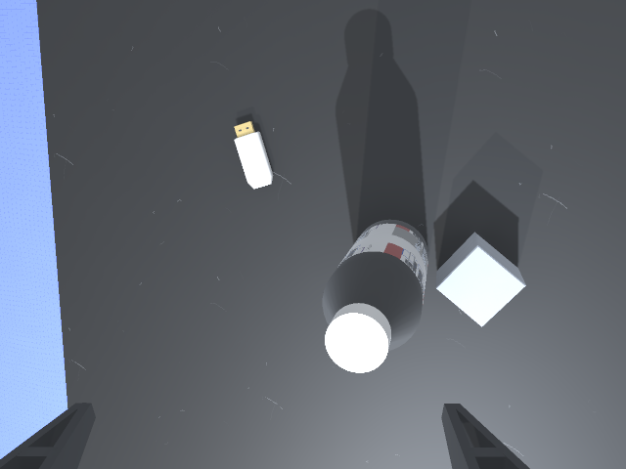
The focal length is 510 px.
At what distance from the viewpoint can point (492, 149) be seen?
349mm

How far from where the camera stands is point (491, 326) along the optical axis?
37.6cm

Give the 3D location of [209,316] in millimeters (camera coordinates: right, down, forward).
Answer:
(-89, 70, 436)

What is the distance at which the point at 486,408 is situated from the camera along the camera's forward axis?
392mm

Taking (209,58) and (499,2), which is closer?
(499,2)

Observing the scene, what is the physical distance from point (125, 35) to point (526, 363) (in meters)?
0.40

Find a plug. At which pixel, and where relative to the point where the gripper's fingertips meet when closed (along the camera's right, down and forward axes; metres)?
[252,155], offset (-0.035, -0.101, 0.266)

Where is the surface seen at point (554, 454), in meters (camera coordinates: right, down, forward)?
(0.184, 0.169, 0.386)

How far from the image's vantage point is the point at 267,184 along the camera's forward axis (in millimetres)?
388

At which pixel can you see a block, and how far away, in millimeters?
(478, 279), 331 millimeters

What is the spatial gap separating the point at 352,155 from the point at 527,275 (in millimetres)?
152

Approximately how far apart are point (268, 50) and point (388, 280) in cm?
20.6

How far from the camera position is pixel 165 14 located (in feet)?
1.26

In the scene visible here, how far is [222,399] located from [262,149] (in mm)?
226

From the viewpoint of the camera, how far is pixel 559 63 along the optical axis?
327 millimetres

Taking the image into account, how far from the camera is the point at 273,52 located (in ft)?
1.22

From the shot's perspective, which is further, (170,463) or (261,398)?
(170,463)

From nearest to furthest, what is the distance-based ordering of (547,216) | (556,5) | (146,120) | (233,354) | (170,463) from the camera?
(556,5) → (547,216) → (146,120) → (233,354) → (170,463)

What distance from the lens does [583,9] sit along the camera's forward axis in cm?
31.7

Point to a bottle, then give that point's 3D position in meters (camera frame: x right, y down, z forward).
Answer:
(376, 295), at (0.032, 0.031, 0.253)
